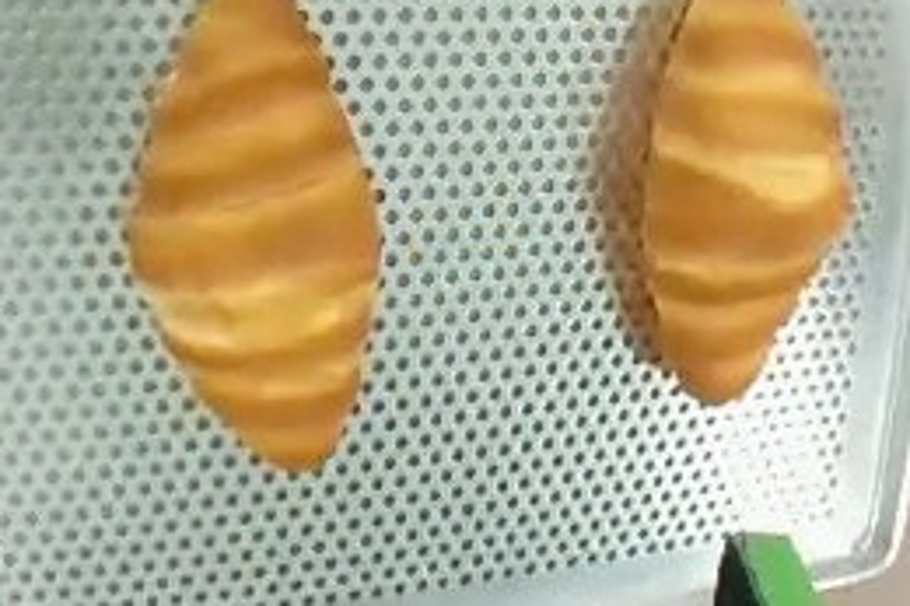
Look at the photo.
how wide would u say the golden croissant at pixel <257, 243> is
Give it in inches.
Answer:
2.8 inches
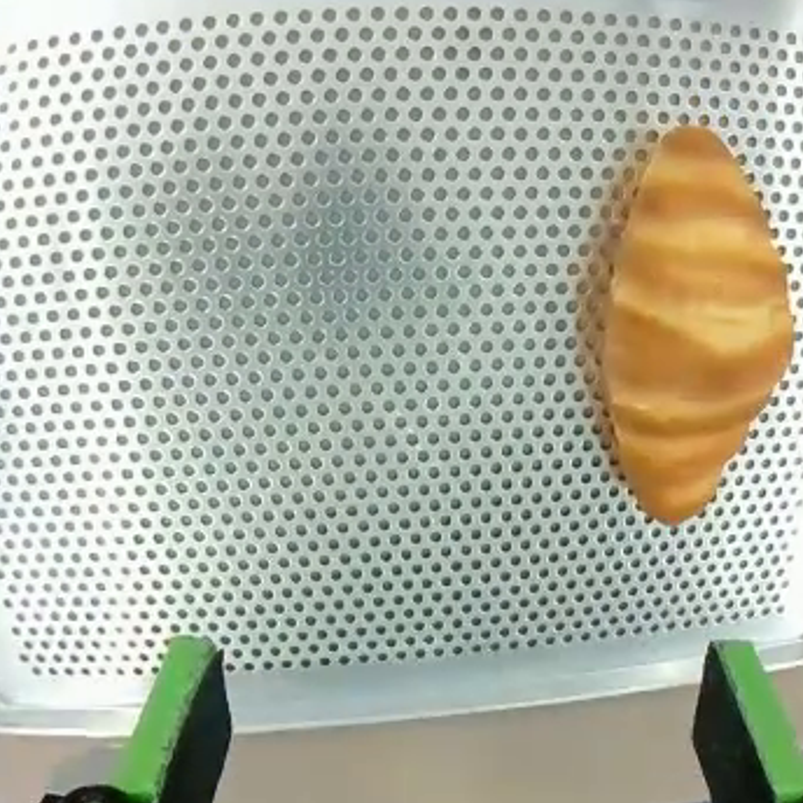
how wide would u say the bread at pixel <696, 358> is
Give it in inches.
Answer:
2.6 inches
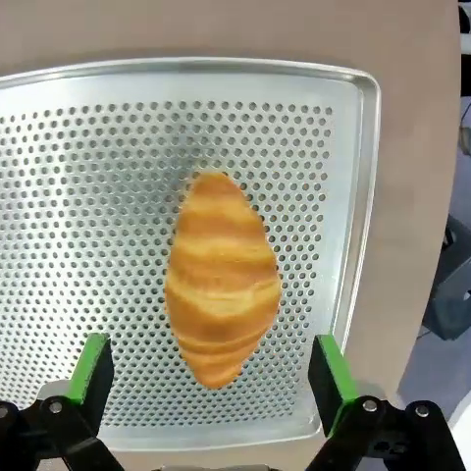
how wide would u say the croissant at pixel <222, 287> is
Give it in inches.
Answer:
2.6 inches
